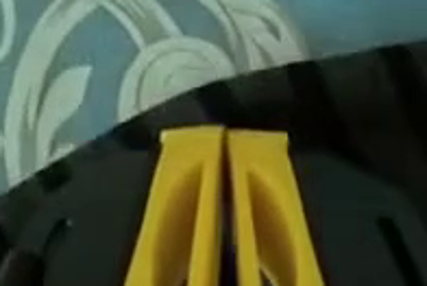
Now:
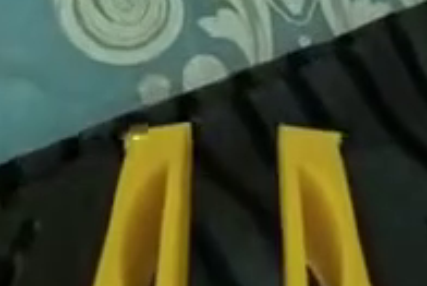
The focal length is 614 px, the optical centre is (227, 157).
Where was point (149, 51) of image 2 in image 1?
out of view
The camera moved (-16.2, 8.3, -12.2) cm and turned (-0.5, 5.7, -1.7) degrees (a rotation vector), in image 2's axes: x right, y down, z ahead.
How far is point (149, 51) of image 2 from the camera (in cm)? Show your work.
Same point in image 1: out of view, so can't triangulate
Estimated depth ~ 32.9 cm
